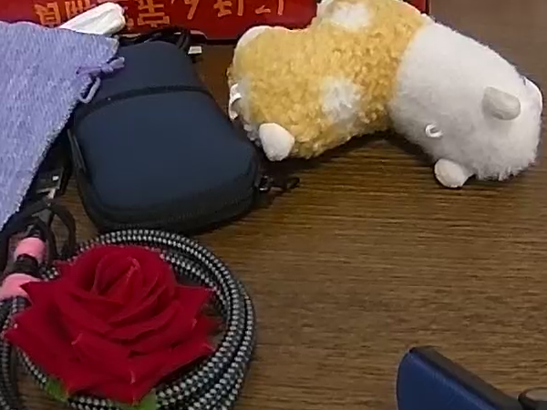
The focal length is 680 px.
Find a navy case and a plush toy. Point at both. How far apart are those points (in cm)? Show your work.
Navy case: pixel (160, 144), depth: about 27.4 cm
Plush toy: pixel (387, 89), depth: about 28.1 cm
Offset across the image: about 10.0 cm
Depth offset = 28.1 - 27.4 = 0.7 cm
Straight-line distance = sqrt(offset across the image^2 + depth offset^2) = sqrt(10.0^2 + 0.7^2) = 10.0 cm
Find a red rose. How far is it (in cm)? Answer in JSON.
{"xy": [113, 322], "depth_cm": 19.3}
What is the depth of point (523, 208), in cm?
25.6
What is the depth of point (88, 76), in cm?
31.1
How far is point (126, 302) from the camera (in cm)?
19.6
